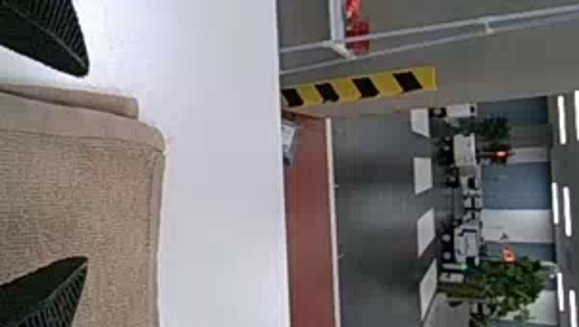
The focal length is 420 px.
<question>Checking: how far is the point at (333, 137) from my camera right now in meters? No need to be exact. Leave out the unit.</question>
<answer>3.3</answer>
<question>Checking: how far is the point at (295, 195) from my camera right now in meters? No need to be exact. Leave out the unit.</question>
<answer>2.6</answer>
<question>Checking: how far is the point at (402, 197) from my camera right now in meters? No need to be exact. Leave out the unit.</question>
<answer>5.5</answer>
<question>Checking: how far is the point at (372, 285) from my camera right now in meters? No need to be exact. Leave out the unit.</question>
<answer>4.0</answer>
